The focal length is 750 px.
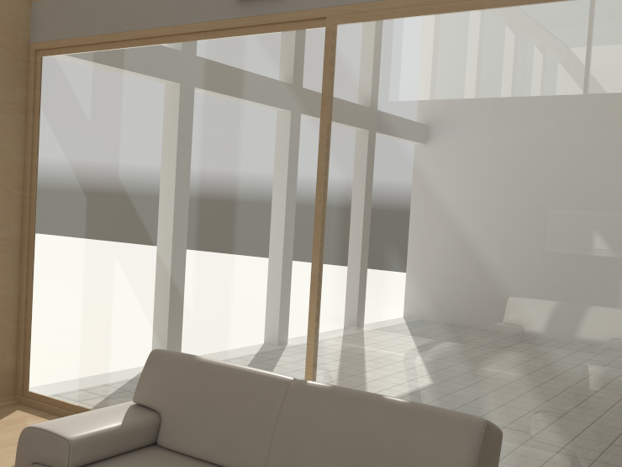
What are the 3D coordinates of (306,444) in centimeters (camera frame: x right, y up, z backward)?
(-2, -87, -307)

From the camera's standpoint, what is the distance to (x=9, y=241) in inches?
218

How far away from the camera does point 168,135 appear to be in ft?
15.8

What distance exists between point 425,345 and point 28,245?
331 centimetres

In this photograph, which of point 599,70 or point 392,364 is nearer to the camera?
point 599,70

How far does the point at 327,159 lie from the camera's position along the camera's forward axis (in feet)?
13.5

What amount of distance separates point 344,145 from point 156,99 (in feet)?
4.91

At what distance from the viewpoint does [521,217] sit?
350 cm

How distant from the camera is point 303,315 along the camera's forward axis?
4212 mm

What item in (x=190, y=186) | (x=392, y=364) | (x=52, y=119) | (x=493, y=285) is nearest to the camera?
(x=493, y=285)

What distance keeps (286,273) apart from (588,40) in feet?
6.53

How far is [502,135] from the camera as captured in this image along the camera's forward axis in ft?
11.7

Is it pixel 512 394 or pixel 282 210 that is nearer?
pixel 512 394

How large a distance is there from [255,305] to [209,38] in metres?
1.67

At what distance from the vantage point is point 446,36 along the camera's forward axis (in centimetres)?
371

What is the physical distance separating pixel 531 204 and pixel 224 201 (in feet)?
6.20

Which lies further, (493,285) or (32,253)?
(32,253)

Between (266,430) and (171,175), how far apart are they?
213 cm

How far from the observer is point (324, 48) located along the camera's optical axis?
411 cm

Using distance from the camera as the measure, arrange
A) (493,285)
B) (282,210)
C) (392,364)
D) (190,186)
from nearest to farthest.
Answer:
(493,285)
(392,364)
(282,210)
(190,186)

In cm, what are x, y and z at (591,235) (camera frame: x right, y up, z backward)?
(125, -1, -332)

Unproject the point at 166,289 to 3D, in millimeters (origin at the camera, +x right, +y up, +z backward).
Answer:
(-937, -364, -4810)

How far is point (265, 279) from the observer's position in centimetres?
436
